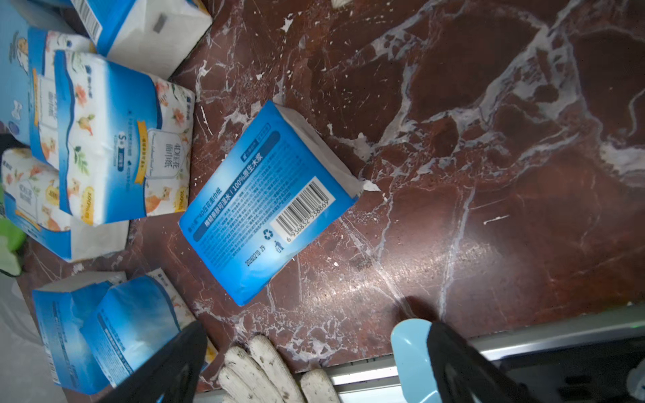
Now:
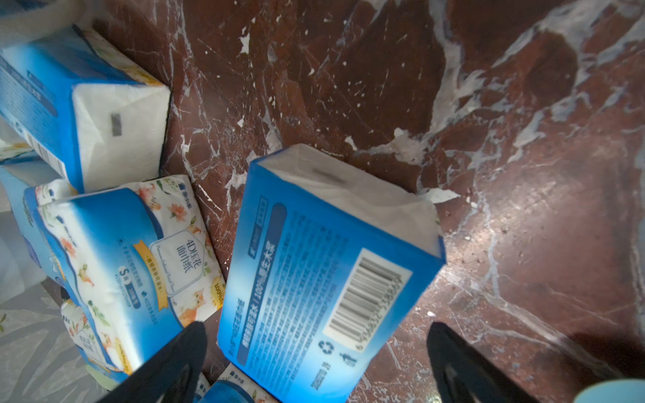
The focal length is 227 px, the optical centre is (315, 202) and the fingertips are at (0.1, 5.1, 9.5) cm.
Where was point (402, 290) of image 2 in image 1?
[326, 208]
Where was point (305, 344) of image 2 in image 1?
[254, 229]
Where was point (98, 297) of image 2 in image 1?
[90, 146]
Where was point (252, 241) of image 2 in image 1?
[247, 149]
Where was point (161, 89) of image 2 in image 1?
[206, 17]
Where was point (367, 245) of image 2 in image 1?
[318, 175]
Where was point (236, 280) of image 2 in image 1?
[222, 174]
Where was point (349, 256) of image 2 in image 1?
[305, 178]
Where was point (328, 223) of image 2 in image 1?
[301, 154]
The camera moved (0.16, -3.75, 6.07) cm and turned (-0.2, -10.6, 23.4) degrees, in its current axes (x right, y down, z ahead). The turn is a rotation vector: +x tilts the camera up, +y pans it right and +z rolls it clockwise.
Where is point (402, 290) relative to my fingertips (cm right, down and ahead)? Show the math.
Same point in image 1: (326, 208)
Lens distortion: small
With the camera's turn undone = (326, 208) rotated by (0.2, 10.6, -23.4) degrees = (369, 194)
Parallax in y = 194 - 290 = -96 px
Pixels from centre = 194 - 202 = -8 px
Depth = (focal length * move down - pixels from centre * move ahead) / parallax = (227 * (-3.75) - (-8) * 6.07) / (-96) = (-851.25 - (-48.56)) / (-96) = -802.69 / (-96) = 8.4 cm
Right of the camera ~ 3.2 cm
Down from the camera ~ 3.0 cm
From the fingertips = (right, down, depth) - fingertips = (3.2, 3.0, 8.4) - (0.1, 5.1, 9.5) = (3.1, -2.1, -1.1) cm
If I closed now, would that point be between the fingertips? no
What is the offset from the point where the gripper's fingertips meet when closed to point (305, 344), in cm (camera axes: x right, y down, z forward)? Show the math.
Same point in image 1: (254, 229)
Lens distortion: small
With the camera's turn undone = (254, 229) rotated by (0.2, 10.6, -23.4) degrees = (311, 241)
Parallax in y = 241 - 344 = -103 px
Pixels from centre = 241 - 202 = 39 px
Depth = (focal length * move down - pixels from centre * move ahead) / parallax = (227 * (-3.75) - 39 * 6.07) / (-103) = (-851.25 - 236.73) / (-103) = -1087.98 / (-103) = 10.6 cm
Right of the camera ~ -0.5 cm
Down from the camera ~ 6.2 cm
From the fingertips = (right, down, depth) - fingertips = (-0.5, 6.2, 10.6) - (0.1, 5.1, 9.5) = (-0.6, 1.1, 1.1) cm
If I closed now, would that point be between the fingertips? maybe
